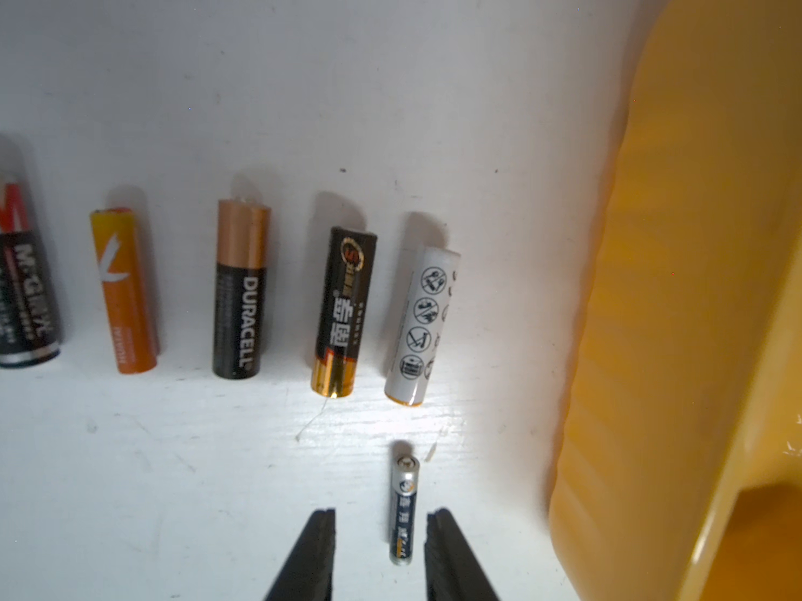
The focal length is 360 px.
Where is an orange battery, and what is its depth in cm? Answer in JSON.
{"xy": [116, 239], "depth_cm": 9.6}
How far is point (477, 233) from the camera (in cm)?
11.9
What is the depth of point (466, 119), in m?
0.11
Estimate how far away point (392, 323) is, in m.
0.12
